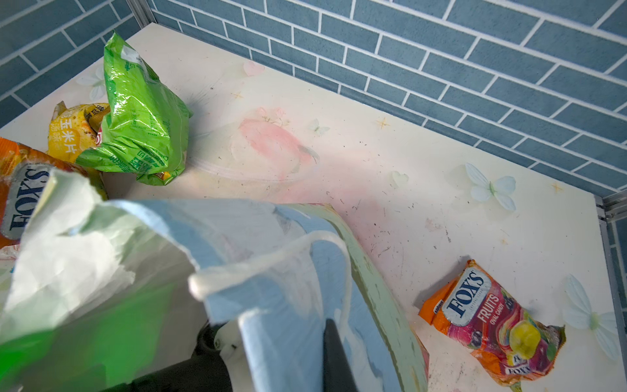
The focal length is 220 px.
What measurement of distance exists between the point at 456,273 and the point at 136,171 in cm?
52.7

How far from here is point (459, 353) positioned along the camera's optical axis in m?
0.321

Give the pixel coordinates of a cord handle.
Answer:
(271, 261)

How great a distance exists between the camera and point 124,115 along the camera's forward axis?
1.031 feet

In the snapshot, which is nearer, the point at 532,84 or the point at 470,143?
the point at 532,84

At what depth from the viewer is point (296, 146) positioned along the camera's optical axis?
45.3cm

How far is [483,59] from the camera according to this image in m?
0.381

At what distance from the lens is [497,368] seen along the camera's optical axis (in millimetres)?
283

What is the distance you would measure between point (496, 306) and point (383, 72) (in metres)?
0.438

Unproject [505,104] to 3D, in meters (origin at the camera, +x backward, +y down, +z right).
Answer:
(-0.420, -0.177, 0.361)

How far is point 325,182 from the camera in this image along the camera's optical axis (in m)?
0.423

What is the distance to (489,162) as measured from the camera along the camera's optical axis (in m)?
0.475

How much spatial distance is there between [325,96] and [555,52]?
391 millimetres

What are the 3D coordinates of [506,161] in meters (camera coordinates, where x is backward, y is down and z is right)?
(-0.479, -0.084, 0.412)

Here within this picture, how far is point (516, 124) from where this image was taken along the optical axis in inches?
17.29

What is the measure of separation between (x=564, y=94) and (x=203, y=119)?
66.4 cm

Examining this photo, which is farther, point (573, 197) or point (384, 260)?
point (573, 197)

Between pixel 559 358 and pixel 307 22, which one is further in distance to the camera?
pixel 307 22
